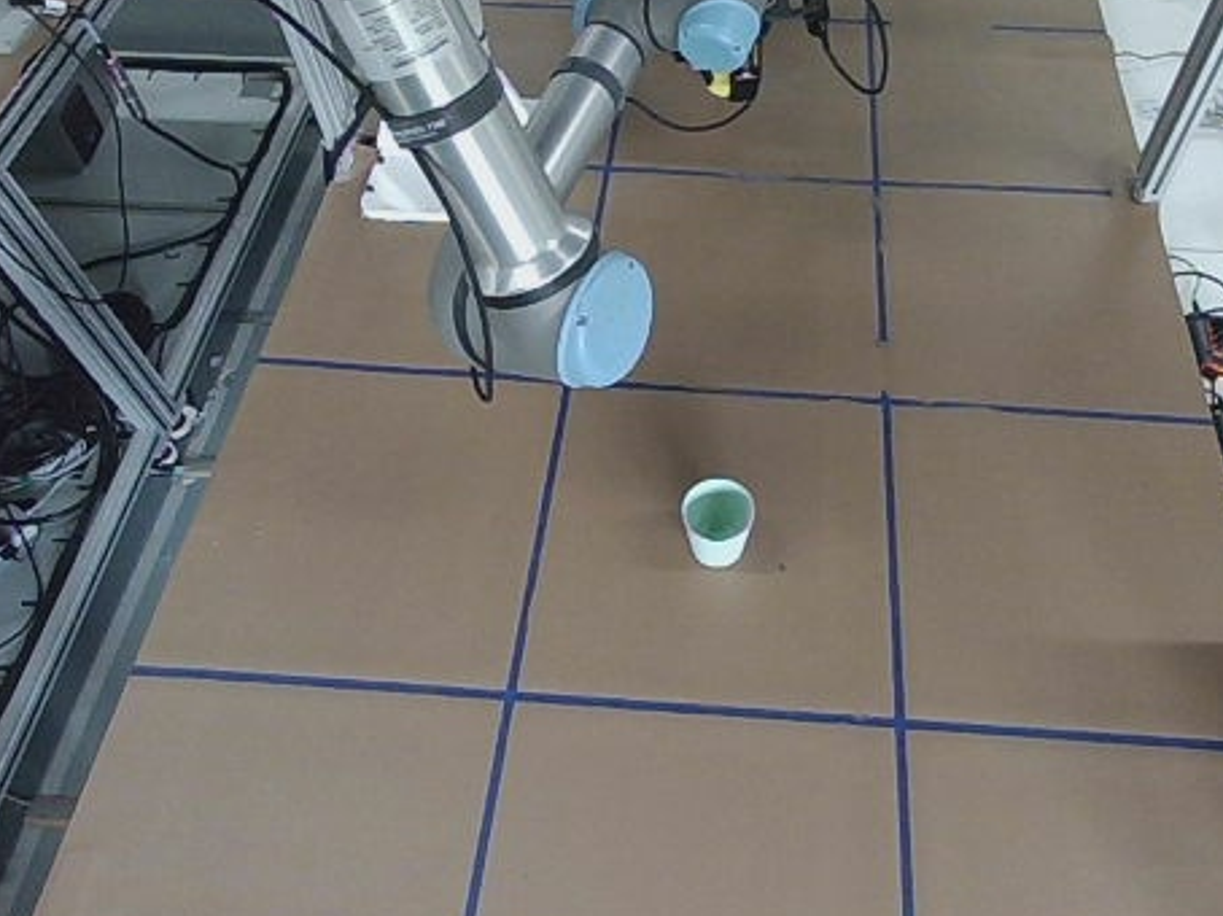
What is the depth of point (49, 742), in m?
1.815
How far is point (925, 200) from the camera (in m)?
1.444
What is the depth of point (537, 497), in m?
1.156
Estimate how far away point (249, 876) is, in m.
0.924
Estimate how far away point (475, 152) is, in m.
0.747
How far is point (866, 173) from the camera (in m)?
1.469
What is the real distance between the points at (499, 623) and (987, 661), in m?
0.518
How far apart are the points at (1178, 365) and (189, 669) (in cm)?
121.5
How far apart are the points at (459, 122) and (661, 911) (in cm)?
70.5
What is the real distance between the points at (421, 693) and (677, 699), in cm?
26.3
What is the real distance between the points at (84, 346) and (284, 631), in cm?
115.3
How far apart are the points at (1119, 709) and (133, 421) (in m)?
1.931
